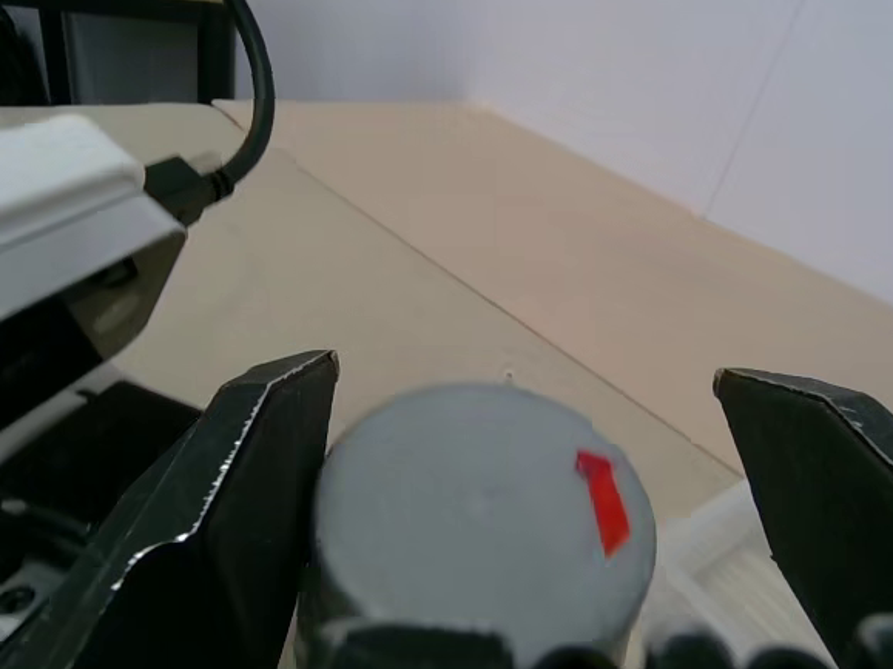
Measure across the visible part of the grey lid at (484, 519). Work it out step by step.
True span ≈ 4.4 cm
Edge pixels: (317, 483), (655, 556)
Apparent span = sqrt((655 - 317)^2 + (556 - 483)^2) = 346 px
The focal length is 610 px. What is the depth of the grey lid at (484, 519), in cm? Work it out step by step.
Depth = focal length * true span / apparent span = 610 * 4.4 / 346 = 7.8 cm
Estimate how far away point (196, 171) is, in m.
0.133
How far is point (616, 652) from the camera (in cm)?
6.4
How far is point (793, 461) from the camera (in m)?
0.079
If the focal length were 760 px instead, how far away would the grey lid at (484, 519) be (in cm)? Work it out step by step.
Depth = focal length * true span / apparent span = 760 * 4.4 / 346 = 9.7 cm
